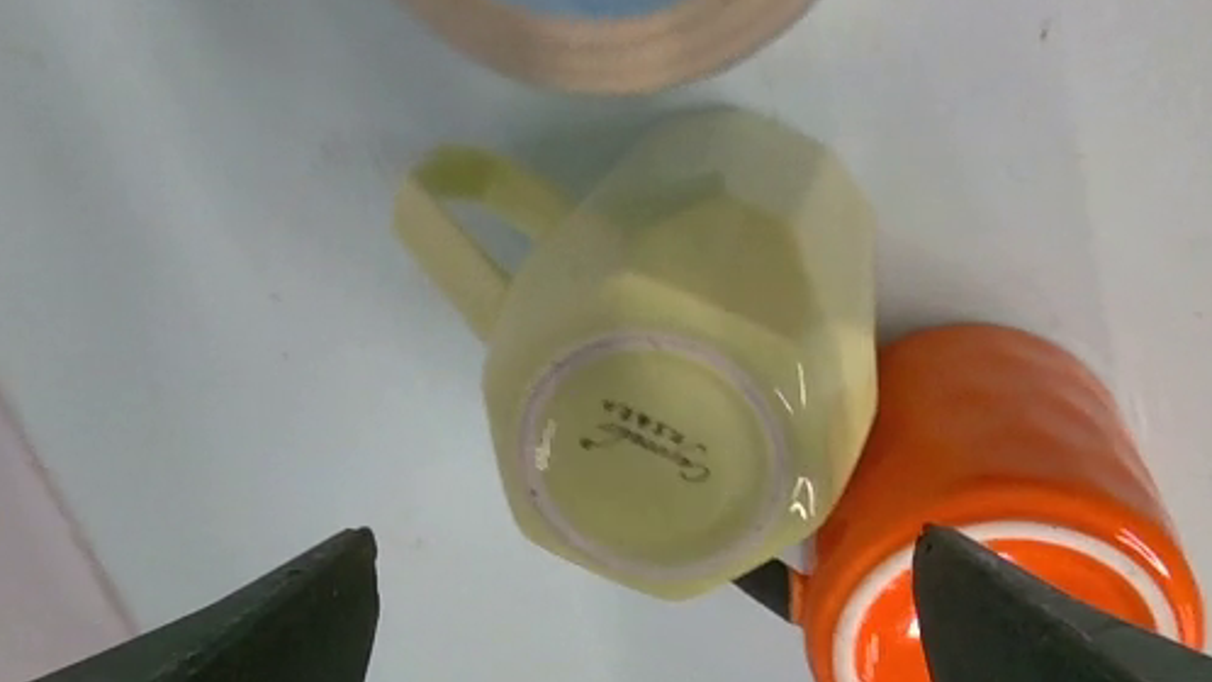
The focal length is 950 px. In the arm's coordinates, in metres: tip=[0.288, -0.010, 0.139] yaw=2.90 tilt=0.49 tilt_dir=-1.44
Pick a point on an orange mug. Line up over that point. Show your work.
Orange mug: at (1001, 442)
Spot straight below the gripper: (664, 494)
Offset right in the picture ≈ 0.062 m
Offset up in the picture ≈ -0.005 m (measured in the arm's xy plane; from this camera angle, the point appears above the landing spot)
Picture right, in the arm's axes = (cos(yaw), sin(yaw)) = (cos(2.90), sin(2.90)) = (-0.971, 0.239)
Picture up, in the arm's axes = (-sin(yaw), cos(yaw)) = (-0.239, -0.971)
Move = offset right · picture right + offset up · picture up = 0.062 · (-0.971, 0.239) + (-0.005) · (-0.239, -0.971) = (-0.059, 0.020) m
New position = tip + move = (0.288, -0.010) + (-0.059, 0.020) = (0.229, 0.010) m
Length of the move = √((-0.059)² + 0.020²) = 0.062 m
Already lined up (within 0.02 m)? 0.062 ≥ 0.02, so no
